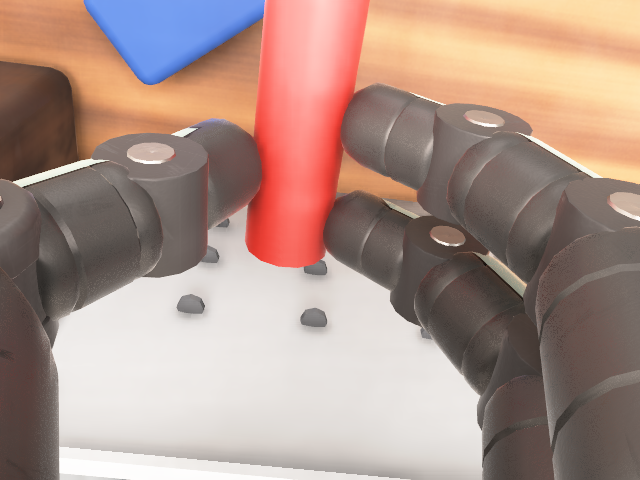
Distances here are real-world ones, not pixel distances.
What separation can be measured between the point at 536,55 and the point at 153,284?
0.246 meters

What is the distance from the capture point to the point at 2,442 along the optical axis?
0.061m

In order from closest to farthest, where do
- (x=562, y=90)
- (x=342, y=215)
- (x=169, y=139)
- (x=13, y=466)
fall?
(x=13, y=466), (x=169, y=139), (x=342, y=215), (x=562, y=90)

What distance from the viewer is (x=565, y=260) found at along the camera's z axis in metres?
0.086

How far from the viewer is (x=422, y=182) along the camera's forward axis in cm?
13.0

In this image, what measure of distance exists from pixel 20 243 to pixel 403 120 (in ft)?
0.267

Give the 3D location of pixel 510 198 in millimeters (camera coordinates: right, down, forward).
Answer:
(35, -8, 104)

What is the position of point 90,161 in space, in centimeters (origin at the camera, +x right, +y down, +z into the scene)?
(-4.6, -1.6, 11.5)

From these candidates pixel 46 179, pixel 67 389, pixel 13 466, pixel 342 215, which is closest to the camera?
pixel 13 466

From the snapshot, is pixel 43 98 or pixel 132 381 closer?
pixel 132 381

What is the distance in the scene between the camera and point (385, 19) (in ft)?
1.042

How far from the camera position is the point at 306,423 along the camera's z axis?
20.9 cm

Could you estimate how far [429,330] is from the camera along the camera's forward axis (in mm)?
132

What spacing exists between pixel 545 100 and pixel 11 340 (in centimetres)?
33.3

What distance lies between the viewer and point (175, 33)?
29.0cm

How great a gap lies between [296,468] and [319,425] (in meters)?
0.020

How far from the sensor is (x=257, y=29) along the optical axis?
321 millimetres

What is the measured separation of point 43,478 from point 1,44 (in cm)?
33.4

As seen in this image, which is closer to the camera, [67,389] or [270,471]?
[270,471]

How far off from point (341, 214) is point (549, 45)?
0.778 ft

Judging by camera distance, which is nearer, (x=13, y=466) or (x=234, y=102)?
(x=13, y=466)

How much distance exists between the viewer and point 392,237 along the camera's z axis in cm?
14.3

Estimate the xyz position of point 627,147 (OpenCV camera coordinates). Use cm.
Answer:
(19.2, -5.8, 35.6)
